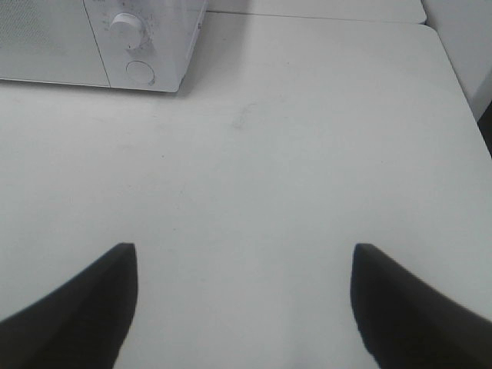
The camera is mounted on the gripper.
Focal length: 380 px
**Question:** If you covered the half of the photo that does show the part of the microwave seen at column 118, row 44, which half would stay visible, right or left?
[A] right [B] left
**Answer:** [A]

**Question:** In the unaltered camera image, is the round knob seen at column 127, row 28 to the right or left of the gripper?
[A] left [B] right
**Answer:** [A]

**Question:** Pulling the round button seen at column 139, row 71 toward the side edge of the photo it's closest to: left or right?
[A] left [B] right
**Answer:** [A]

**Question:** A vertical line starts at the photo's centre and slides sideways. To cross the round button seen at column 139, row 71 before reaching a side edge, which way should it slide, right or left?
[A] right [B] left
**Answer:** [B]

